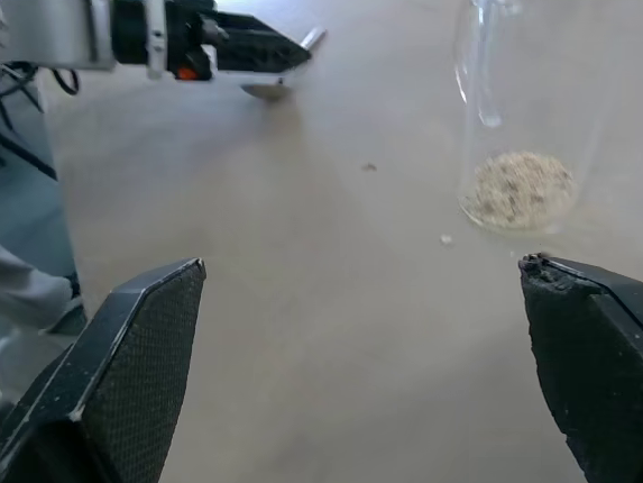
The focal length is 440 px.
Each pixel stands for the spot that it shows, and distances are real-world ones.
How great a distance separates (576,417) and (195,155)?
31.0cm

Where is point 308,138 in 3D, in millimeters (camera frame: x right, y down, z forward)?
(-10, -76, 328)

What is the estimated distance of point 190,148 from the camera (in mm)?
343

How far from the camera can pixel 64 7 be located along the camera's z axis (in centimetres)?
29.5

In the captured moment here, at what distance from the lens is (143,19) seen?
1.043 feet

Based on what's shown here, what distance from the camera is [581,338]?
74 millimetres

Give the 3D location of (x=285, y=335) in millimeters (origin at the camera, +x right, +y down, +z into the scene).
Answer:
(-16, 43, 201)

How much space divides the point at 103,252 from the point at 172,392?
226 mm

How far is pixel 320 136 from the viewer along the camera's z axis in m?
0.326

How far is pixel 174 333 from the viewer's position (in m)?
0.082

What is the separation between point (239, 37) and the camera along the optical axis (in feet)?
1.112

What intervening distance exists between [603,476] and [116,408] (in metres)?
0.074

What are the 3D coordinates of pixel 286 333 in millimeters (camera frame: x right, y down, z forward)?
(-16, 42, 203)

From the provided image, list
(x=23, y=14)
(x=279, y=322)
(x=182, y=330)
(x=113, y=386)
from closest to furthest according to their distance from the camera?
(x=113, y=386), (x=182, y=330), (x=279, y=322), (x=23, y=14)

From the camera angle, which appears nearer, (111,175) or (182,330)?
(182,330)

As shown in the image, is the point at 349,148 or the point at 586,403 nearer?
the point at 586,403

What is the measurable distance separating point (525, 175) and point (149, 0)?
0.918 ft

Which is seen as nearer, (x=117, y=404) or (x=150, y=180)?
(x=117, y=404)

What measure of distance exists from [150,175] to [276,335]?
188 millimetres

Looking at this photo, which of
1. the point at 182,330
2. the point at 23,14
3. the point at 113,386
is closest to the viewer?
the point at 113,386

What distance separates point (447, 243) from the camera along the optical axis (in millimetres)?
231

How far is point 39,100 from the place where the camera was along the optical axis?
0.451m

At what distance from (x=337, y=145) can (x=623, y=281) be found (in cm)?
25.6
